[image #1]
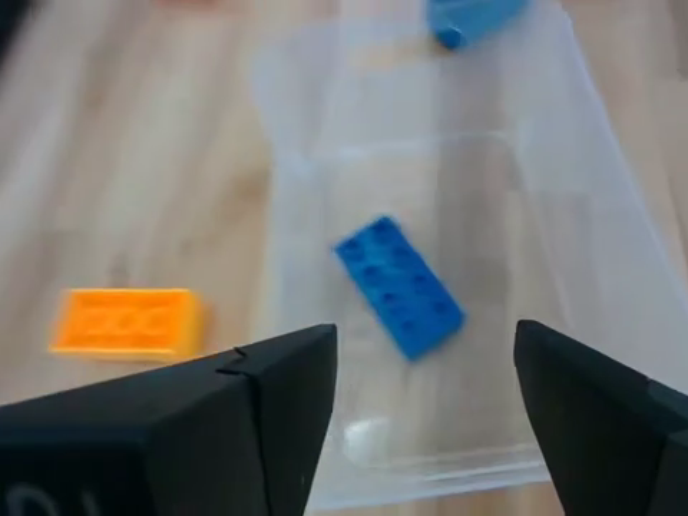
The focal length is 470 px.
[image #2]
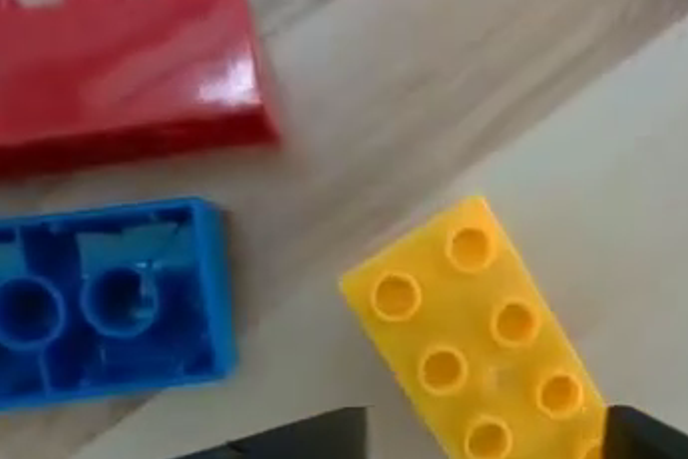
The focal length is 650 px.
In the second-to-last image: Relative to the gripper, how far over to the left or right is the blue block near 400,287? About 0.003 metres left, I think.
